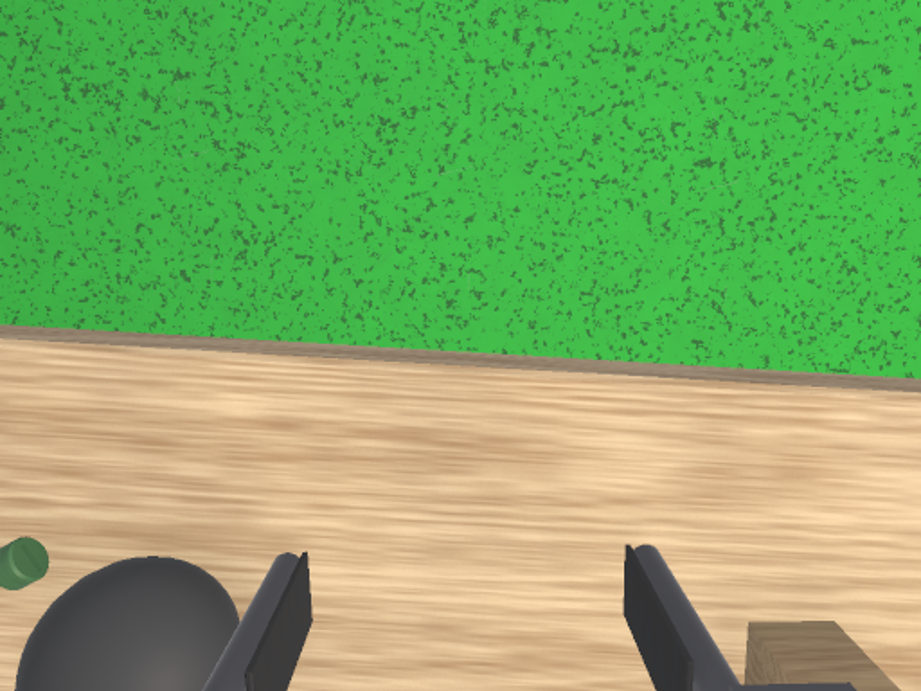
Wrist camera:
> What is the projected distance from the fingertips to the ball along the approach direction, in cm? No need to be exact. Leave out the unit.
3
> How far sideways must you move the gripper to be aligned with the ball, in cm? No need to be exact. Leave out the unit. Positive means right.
-9
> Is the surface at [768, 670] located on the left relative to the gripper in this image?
No
